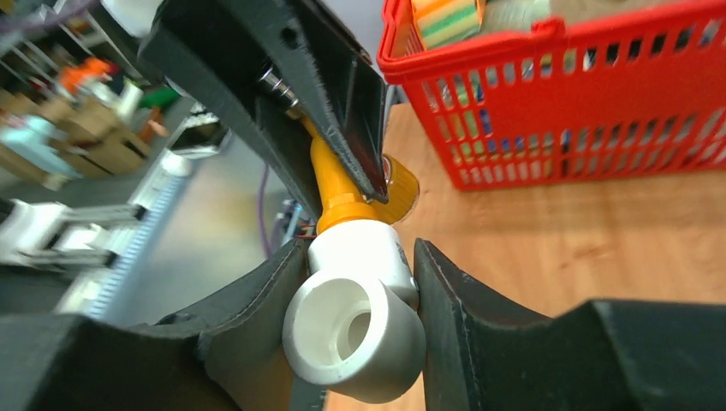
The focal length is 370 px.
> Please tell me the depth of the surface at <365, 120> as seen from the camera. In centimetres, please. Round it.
19 centimetres, roughly.
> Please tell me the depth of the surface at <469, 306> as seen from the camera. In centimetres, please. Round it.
8 centimetres, roughly.
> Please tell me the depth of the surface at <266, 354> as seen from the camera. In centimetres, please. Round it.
9 centimetres, roughly.
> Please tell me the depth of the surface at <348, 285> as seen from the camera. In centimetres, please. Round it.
11 centimetres, roughly.
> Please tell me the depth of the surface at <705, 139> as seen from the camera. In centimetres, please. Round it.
37 centimetres, roughly.
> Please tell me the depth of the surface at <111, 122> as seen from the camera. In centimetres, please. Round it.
256 centimetres, roughly.
